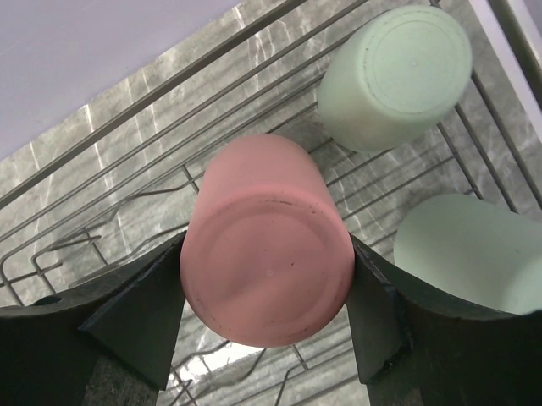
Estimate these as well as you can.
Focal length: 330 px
- proximity winner the salmon pink tumbler @ (264,271) vs the point at (32,262): The salmon pink tumbler @ (264,271)
- extra depth of the point at (312,32) over the point at (388,279): 18 centimeters
- camera-to-point at (102,16) distance: 29 centimeters
